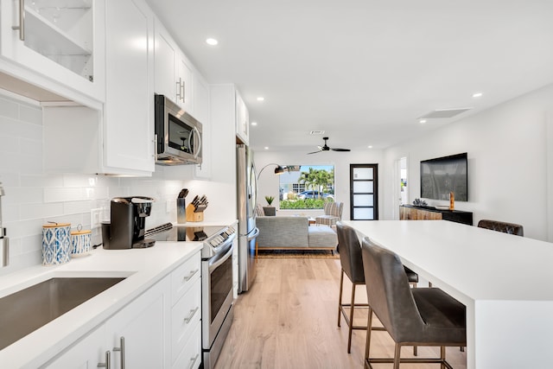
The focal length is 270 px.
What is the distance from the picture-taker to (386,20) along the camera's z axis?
1.86 m

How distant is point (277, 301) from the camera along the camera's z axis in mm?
2986

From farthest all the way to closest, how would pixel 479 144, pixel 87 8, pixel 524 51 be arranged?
pixel 479 144 → pixel 524 51 → pixel 87 8

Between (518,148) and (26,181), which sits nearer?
(26,181)

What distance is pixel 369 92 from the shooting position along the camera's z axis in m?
3.30

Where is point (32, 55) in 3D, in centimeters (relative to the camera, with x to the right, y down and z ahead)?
(-80, -42, 88)

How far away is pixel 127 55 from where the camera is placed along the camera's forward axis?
1436 millimetres

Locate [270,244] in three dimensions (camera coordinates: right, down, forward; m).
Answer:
(-0.12, 1.11, 4.91)

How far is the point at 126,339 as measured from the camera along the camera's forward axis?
3.21ft

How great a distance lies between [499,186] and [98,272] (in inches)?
187

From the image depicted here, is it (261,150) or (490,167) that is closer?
(490,167)

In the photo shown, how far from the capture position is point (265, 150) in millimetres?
8680

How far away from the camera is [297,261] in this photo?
459 centimetres

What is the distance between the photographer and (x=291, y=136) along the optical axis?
20.3 feet

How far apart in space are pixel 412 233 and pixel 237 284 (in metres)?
1.90

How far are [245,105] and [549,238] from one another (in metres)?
4.03

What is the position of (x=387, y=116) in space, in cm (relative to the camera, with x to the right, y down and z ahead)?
(185, -114, 448)

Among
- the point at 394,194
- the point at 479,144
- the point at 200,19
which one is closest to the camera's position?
the point at 200,19

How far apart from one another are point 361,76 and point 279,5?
4.64 feet

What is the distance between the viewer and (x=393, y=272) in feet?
4.02

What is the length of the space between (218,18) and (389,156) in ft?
24.5

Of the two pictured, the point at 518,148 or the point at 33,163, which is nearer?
the point at 33,163

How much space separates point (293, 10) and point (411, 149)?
5.87 m
